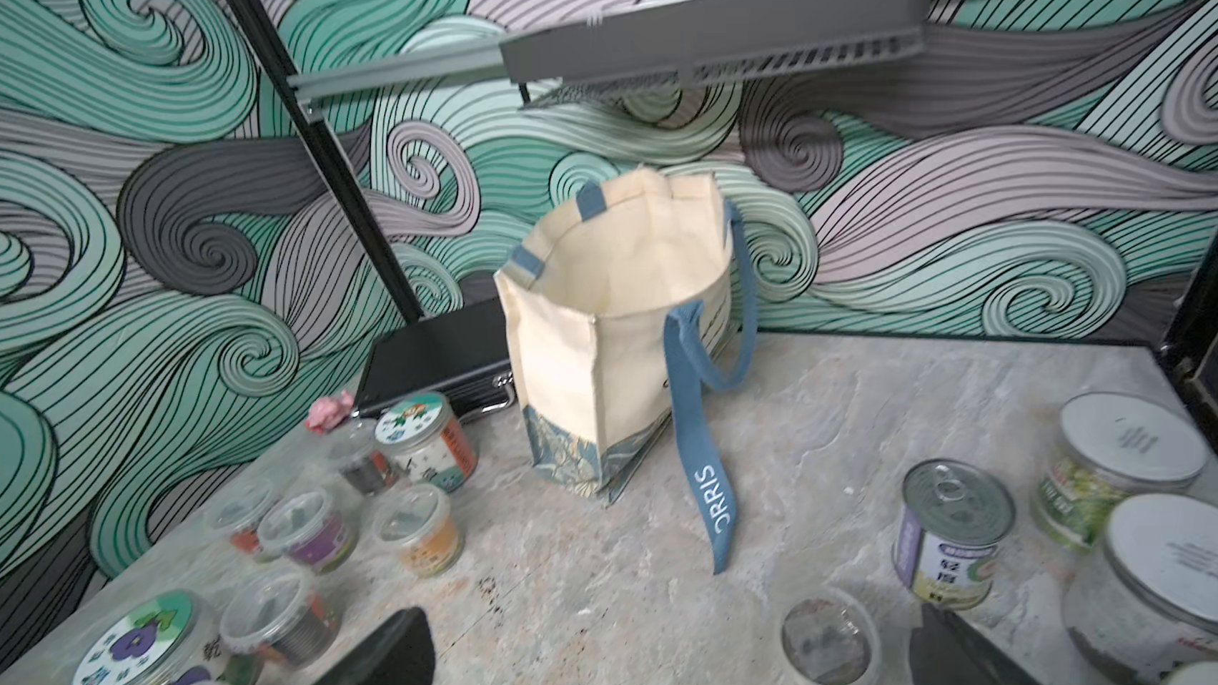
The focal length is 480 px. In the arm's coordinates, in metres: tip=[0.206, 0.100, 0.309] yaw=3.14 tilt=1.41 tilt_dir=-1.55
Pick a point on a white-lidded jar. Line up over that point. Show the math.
White-lidded jar: pixel (1184, 590)
Spot straight below the gripper: below the picture
Offset right in the picture ≈ 0.272 m
Offset up in the picture ≈ 0.110 m
Picture right, in the arm's axes = (cos(yaw), sin(yaw)) = (cos(3.14), sin(3.14)) = (-1.000, 0.002)
Picture up, in the arm's axes = (-sin(yaw), cos(yaw)) = (-0.002, -1.000)
Move = offset right × picture right + offset up × picture up = 0.272 × (-1.000, 0.002) + 0.110 × (-0.002, -1.000) = (-0.272, -0.109) m
Goal = tip + move = (0.206, 0.100) + (-0.272, -0.109) = (-0.066, -0.009) m
Distance to move = √((-0.272)² + (-0.109)²) = 0.293 m
Lined up before the move (within 0.02 m)? 0.293 ≥ 0.02, so no
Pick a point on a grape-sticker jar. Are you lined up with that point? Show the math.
Grape-sticker jar: pixel (1131, 450)
Spot straight below the gripper: below the picture
Offset right in the picture ≈ 0.316 m
Offset up in the picture ≈ 0.212 m
Picture right, in the arm's axes = (cos(yaw), sin(yaw)) = (cos(3.14), sin(3.14)) = (-1.000, 0.002)
Picture up, in the arm's axes = (-sin(yaw), cos(yaw)) = (-0.002, -1.000)
Move = offset right × picture right + offset up × picture up = 0.316 × (-1.000, 0.002) + 0.212 × (-0.002, -1.000) = (-0.316, -0.211) m
Goal = tip + move = (0.206, 0.100) + (-0.316, -0.211) = (-0.110, -0.111) m
Distance to move = √((-0.316)² + (-0.211)²) = 0.380 m
Lined up (within 0.02 m)? 0.380 ≥ 0.02, so no
